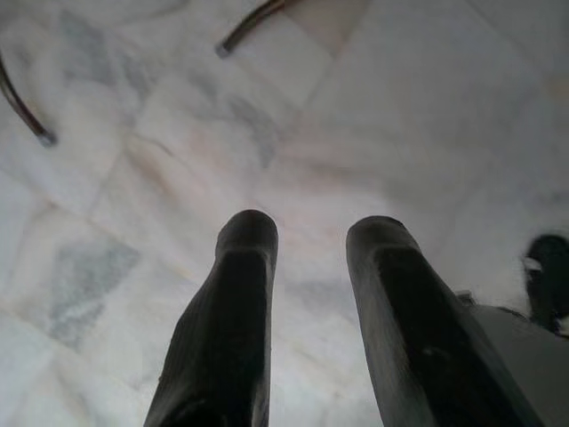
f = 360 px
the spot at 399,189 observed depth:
626 mm
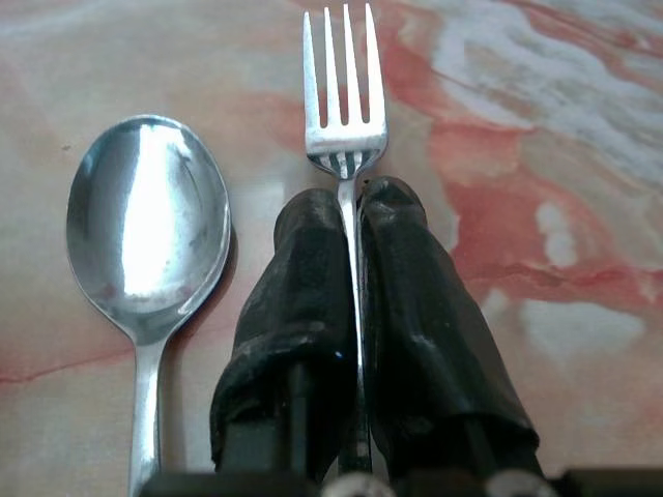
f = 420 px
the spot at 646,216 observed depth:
134 mm
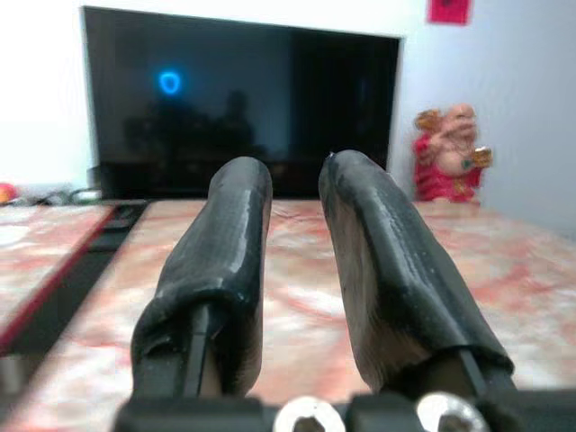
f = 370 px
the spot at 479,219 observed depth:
897 mm
